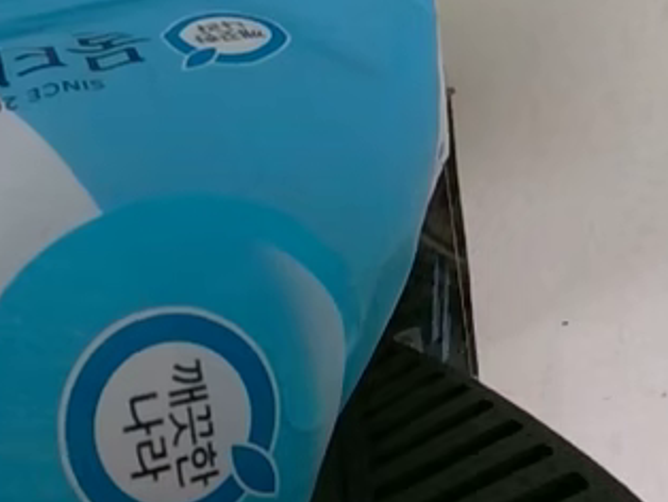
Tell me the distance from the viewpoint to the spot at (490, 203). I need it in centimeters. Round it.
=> 13 centimeters.
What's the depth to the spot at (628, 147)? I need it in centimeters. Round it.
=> 13 centimeters.
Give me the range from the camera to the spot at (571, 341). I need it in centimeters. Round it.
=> 14 centimeters.
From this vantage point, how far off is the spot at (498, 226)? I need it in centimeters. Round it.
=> 13 centimeters.
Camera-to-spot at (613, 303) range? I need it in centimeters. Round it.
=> 13 centimeters.
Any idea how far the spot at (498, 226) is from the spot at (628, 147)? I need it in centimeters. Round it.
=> 2 centimeters.
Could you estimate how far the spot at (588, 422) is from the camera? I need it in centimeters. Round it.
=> 14 centimeters.
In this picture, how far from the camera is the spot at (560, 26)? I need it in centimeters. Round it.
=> 12 centimeters.
